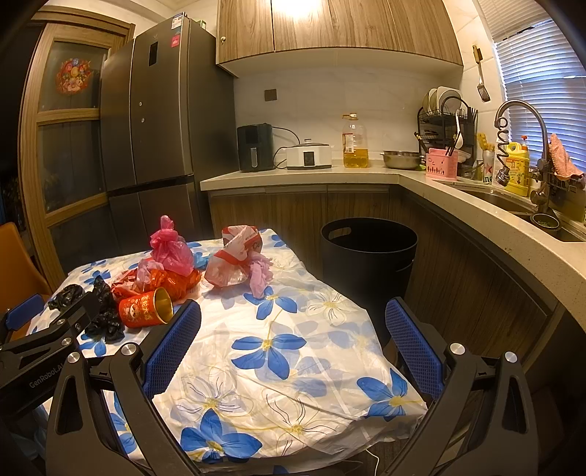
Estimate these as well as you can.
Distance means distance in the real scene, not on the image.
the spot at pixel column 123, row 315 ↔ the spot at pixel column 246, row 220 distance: 883 millimetres
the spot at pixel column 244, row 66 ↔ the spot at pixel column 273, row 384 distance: 1594 millimetres
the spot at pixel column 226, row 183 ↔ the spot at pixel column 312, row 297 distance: 835 millimetres
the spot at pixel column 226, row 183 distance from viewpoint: 1059 millimetres
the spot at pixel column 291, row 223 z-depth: 1100 millimetres
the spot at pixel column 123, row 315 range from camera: 280 millimetres
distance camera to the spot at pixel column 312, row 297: 409 millimetres
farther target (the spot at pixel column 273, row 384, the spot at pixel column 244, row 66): the spot at pixel column 244, row 66
